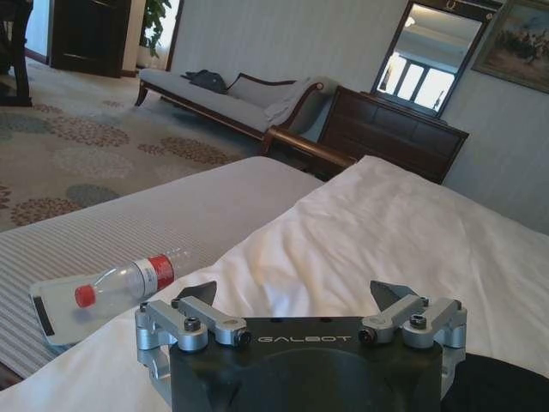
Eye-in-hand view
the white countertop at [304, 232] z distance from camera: not in frame
